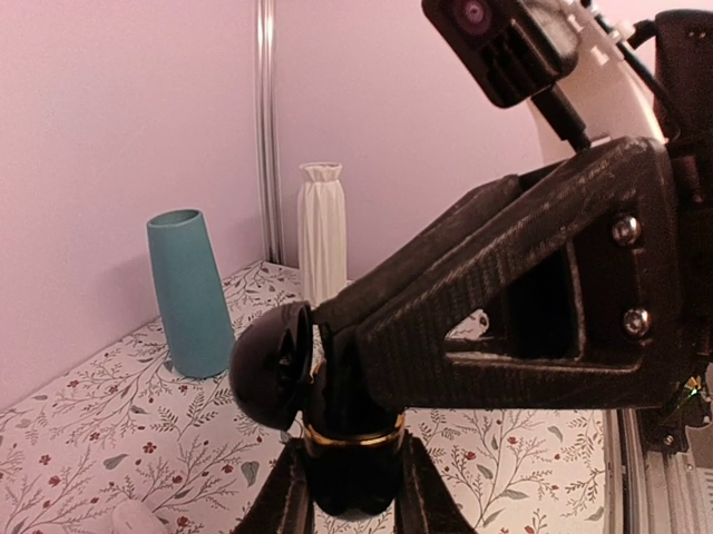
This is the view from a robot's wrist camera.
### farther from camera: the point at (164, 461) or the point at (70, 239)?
point at (70, 239)

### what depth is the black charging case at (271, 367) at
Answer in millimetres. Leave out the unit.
69

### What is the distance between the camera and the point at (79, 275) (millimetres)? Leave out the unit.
464

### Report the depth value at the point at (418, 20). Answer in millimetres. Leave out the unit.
562

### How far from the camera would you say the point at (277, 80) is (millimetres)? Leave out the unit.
727

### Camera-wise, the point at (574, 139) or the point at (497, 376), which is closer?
point at (497, 376)

